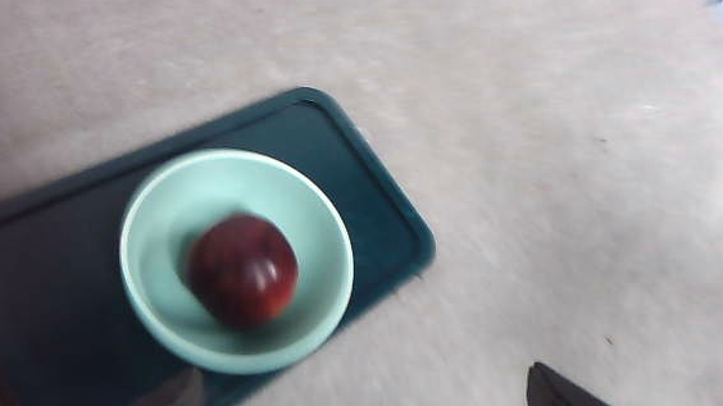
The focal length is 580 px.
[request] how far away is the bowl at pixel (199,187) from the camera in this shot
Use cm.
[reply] roughly 33.4 centimetres
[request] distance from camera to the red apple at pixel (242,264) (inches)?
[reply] roughly 12.0 inches
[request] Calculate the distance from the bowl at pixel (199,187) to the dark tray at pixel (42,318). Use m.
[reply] roughly 0.107 metres
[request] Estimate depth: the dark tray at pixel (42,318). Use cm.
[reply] roughly 31.0 centimetres
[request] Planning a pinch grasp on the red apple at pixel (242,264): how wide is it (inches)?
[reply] roughly 2.3 inches
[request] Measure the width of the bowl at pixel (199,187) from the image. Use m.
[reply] roughly 0.122 metres
